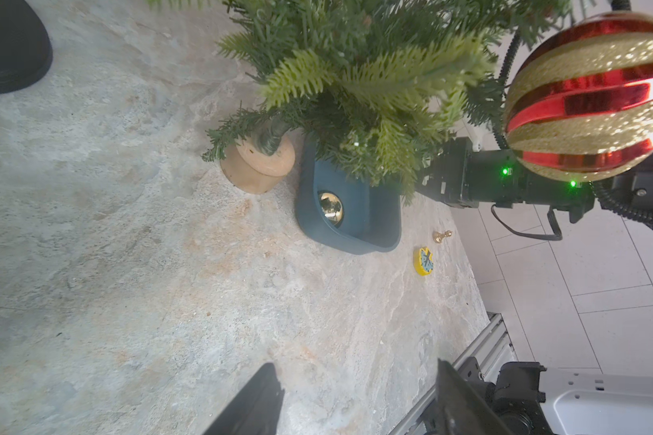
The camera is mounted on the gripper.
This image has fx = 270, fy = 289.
For the TCP to aim directly at the red-and-gold striped ornament at (600, 90), the required in-plane correction is 10.7 cm to the right and 8.1 cm up.
Along where the gripper points, the separation between its tips and the red-and-gold striped ornament at (600, 90) is 6.8 cm.
